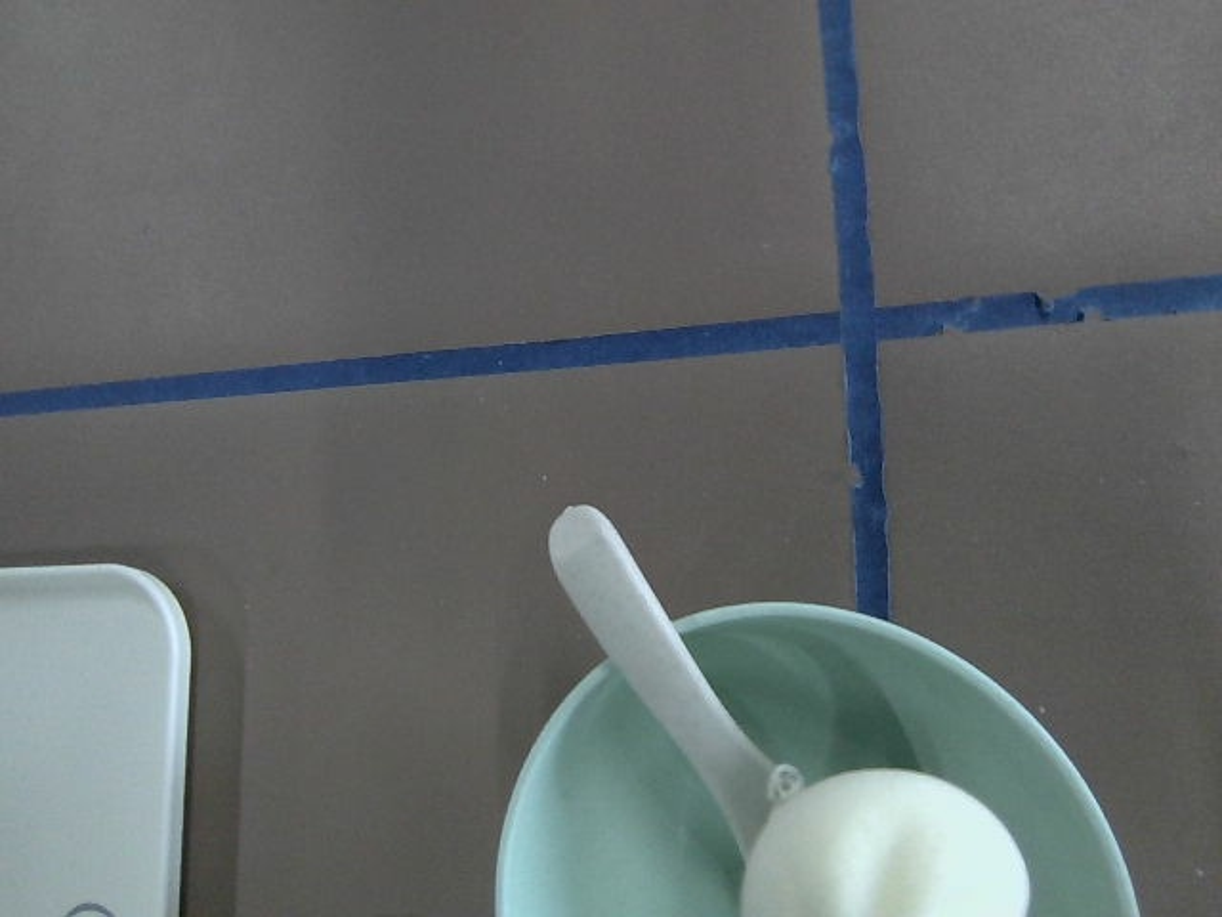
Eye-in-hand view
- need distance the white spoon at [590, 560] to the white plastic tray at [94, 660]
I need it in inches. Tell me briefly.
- It comes to 8.8 inches.
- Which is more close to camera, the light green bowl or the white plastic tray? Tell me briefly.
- The light green bowl is closer to the camera.
